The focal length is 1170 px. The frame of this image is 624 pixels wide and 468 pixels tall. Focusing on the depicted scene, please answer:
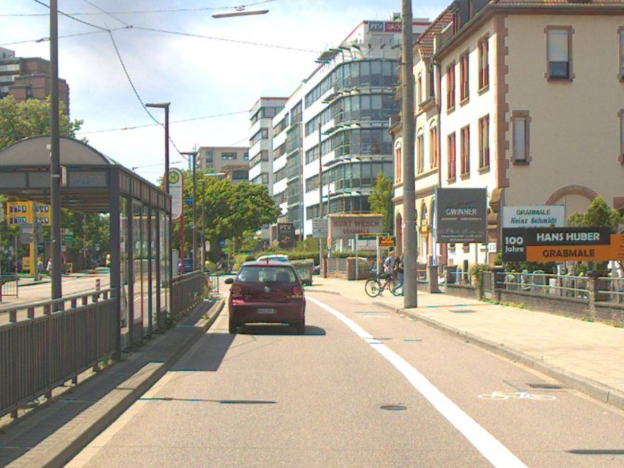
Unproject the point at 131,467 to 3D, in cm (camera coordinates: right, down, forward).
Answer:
(-136, 167, 876)

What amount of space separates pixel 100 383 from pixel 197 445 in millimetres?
4285

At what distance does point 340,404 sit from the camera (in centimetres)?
1279

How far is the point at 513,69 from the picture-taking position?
161 feet

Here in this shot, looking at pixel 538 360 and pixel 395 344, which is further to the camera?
pixel 395 344

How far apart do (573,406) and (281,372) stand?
196 inches

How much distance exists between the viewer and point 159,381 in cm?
1484

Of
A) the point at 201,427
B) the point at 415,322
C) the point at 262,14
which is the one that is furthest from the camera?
the point at 262,14

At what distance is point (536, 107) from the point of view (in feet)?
161

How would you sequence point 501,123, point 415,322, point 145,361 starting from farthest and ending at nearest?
point 501,123
point 415,322
point 145,361

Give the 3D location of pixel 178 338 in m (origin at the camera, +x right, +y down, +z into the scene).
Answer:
(-2.43, 1.82, 21.45)

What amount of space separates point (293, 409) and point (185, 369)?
471cm

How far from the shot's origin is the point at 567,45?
49.3m

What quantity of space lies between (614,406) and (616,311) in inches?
433

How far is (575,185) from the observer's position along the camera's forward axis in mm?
49113

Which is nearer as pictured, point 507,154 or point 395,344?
point 395,344

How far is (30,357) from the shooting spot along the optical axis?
35.3 feet

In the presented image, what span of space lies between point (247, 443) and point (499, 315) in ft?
65.9

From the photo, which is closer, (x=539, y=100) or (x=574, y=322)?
(x=574, y=322)

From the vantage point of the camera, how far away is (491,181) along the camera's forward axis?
4995cm

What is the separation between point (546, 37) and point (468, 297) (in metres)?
14.3

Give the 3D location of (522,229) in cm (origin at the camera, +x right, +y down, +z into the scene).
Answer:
(649, -12, 3592)

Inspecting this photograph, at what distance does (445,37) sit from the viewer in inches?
2396
